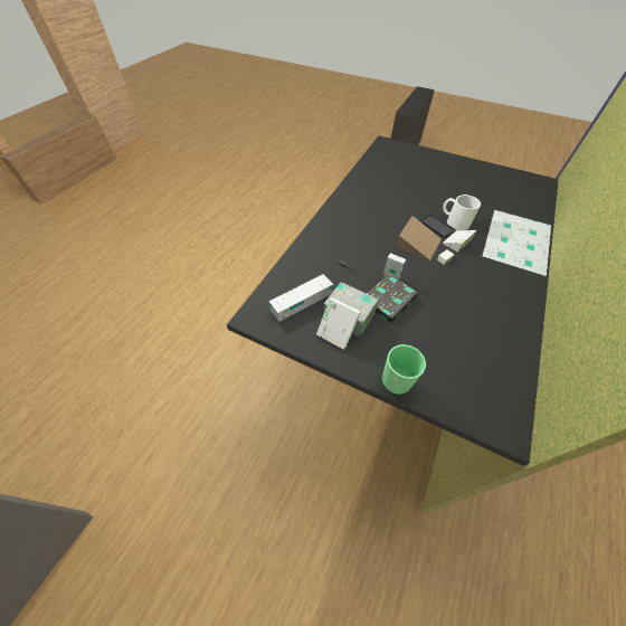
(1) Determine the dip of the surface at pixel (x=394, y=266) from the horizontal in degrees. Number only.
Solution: 89
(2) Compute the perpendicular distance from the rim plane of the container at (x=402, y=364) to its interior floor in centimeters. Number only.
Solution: 10.1
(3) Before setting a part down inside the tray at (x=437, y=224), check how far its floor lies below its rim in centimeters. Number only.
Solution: 0.8
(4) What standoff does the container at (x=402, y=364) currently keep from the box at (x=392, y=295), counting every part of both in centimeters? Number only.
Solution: 14.3
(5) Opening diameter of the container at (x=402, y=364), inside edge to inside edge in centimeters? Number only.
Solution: 8.5
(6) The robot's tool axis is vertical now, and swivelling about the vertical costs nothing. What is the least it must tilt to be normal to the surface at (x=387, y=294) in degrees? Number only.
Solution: 0
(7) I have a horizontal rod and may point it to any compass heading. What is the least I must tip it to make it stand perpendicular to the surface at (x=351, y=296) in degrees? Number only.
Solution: 90
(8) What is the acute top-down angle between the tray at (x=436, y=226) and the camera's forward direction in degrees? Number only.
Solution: 38
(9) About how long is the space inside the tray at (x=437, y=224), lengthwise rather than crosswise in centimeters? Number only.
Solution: 11.5
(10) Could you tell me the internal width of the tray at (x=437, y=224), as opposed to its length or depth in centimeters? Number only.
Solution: 6.2
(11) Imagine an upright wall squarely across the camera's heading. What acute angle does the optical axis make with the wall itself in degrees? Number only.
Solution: 36
